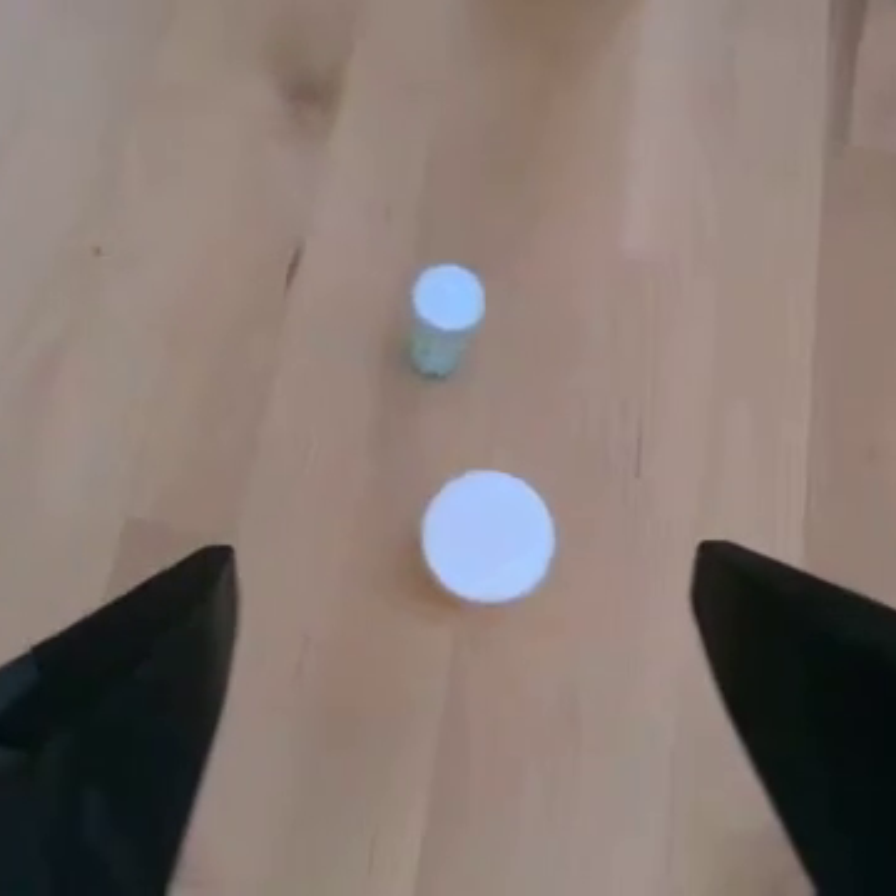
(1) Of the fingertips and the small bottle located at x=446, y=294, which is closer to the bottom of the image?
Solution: the fingertips
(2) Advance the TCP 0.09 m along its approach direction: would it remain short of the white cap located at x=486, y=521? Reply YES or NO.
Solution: YES
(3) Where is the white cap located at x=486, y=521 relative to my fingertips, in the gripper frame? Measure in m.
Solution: 0.018 to the right, 0.066 down and 0.151 forward
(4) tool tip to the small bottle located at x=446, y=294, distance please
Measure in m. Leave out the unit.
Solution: 0.203
